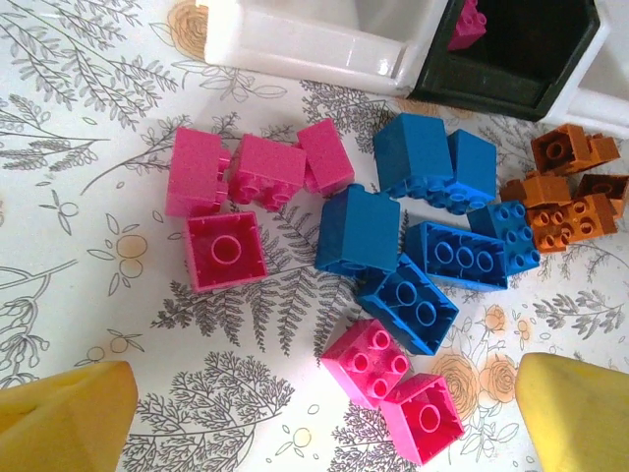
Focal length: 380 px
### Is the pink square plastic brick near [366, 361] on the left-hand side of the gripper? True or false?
false

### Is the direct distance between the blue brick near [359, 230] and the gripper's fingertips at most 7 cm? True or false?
false

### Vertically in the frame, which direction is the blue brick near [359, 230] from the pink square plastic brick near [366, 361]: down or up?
up

